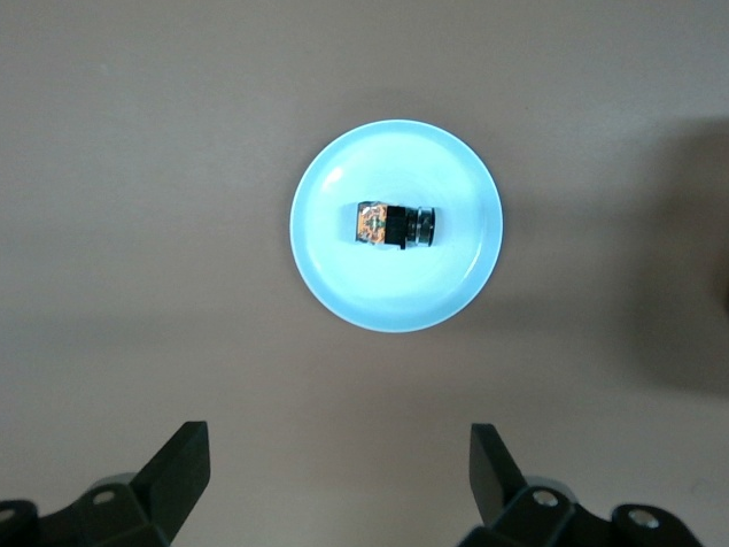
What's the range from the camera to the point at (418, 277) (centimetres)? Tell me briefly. 41.2 cm.
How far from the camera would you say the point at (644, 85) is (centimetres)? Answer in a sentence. The depth is 37.9 cm.
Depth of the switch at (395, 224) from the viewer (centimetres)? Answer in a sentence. That's 37.8 cm.
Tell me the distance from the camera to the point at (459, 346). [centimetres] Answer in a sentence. The depth is 43.1 cm.
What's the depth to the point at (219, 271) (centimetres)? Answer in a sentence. Its depth is about 42.2 cm.
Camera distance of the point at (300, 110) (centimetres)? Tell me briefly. 39.1 cm from the camera.
